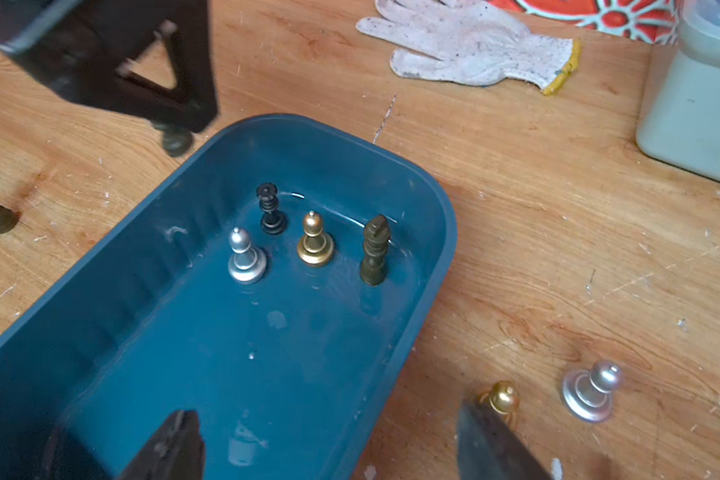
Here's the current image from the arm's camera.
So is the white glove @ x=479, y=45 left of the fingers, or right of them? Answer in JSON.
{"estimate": "right"}
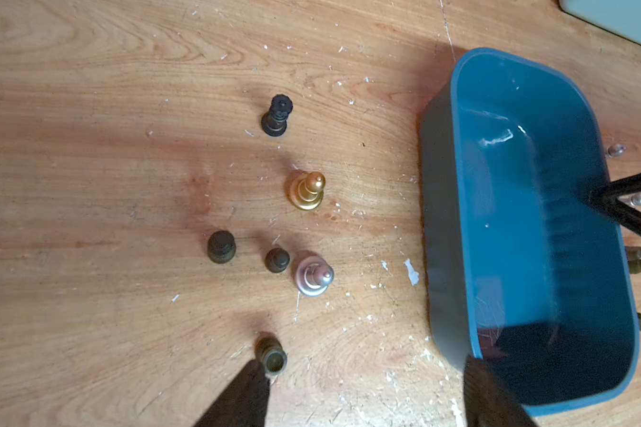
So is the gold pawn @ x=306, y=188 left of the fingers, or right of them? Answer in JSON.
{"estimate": "left"}
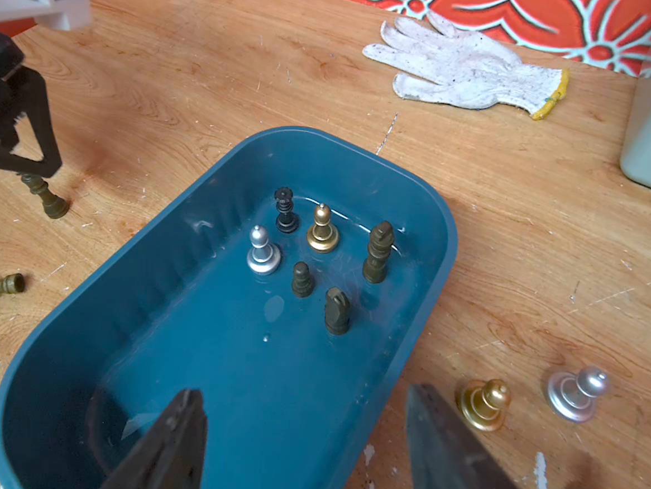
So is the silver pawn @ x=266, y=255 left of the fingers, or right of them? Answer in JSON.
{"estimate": "left"}
